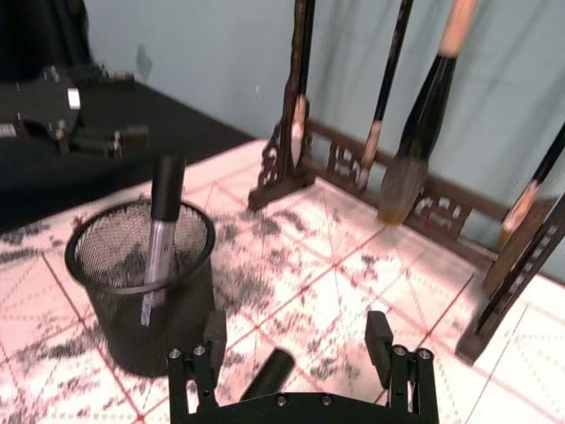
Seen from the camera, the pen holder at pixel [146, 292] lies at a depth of 184mm.
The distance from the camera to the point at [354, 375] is 250mm.
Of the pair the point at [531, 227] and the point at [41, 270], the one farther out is the point at [41, 270].
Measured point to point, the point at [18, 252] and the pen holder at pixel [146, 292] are 228mm apart.
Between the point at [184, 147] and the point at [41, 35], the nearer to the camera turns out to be the point at [184, 147].
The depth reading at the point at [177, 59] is 631mm.
